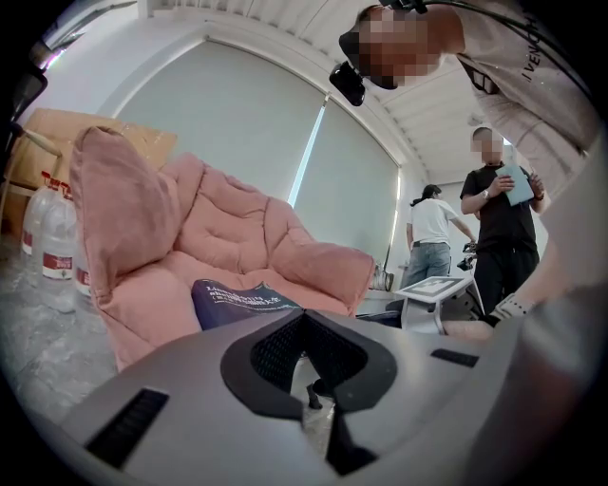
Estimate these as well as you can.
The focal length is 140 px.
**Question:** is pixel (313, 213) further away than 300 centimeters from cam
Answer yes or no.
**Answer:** no

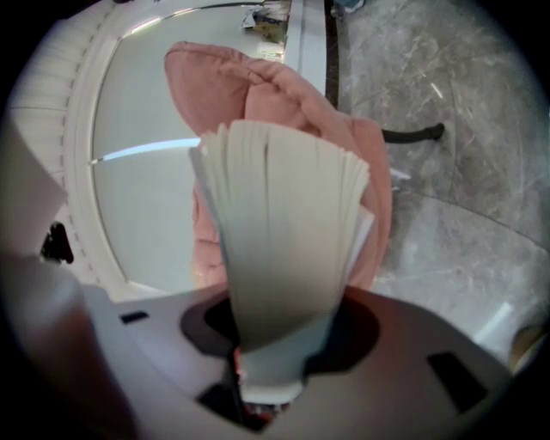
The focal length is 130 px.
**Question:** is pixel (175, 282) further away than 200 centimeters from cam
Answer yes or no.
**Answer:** no

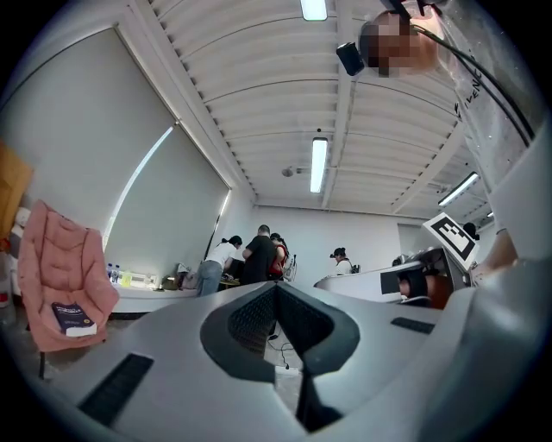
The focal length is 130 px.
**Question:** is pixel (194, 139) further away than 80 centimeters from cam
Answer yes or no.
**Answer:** yes

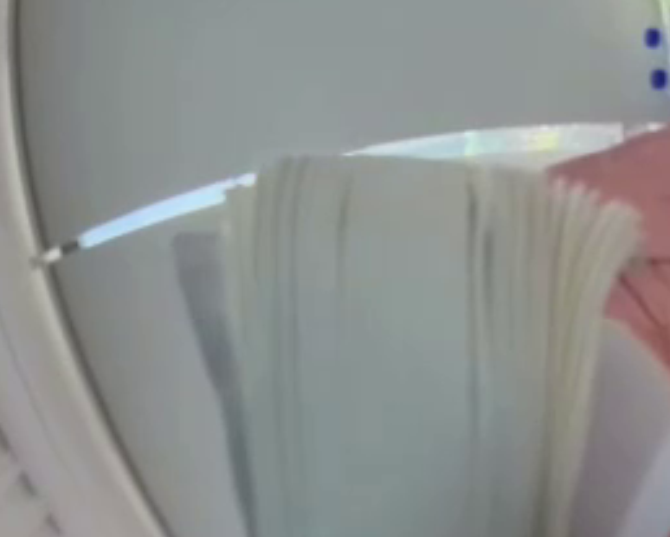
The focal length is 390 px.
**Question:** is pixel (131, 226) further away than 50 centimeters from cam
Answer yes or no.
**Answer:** yes

